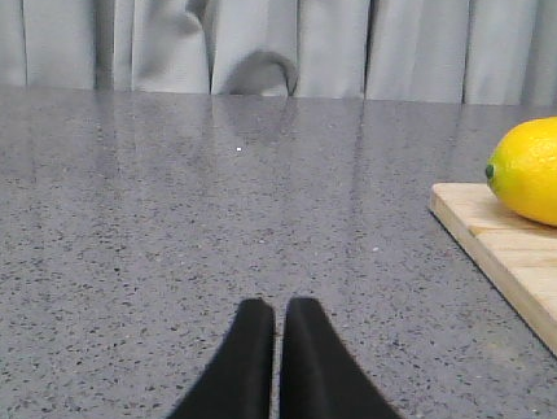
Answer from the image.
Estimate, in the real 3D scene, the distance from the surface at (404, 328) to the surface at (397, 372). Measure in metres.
0.033m or so.
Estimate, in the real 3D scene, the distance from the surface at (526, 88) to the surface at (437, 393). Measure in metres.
0.604m or so.
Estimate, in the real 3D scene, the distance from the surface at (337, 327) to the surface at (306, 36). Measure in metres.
0.491m or so.
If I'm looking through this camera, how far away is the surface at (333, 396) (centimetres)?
Maybe 8.3cm.
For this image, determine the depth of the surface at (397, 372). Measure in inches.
10.7in from the camera.
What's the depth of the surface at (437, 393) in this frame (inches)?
About 10.3in.
